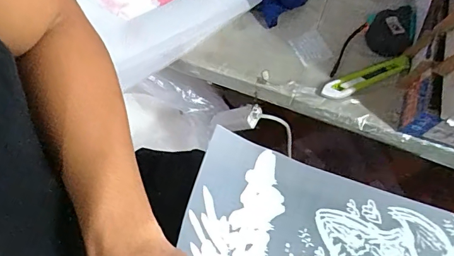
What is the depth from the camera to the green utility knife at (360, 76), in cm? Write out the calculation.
Opposite edges: (321, 95), (410, 62)
Real span across the view ~ 14.8 cm
Apparent span = sqrt((410 - 321)**2 + (95 - 62)**2) = 95 px
Focal length ~ 410 px
Depth = focal length * real span / apparent span = 410 * 14.8 / 95 = 63.9 cm
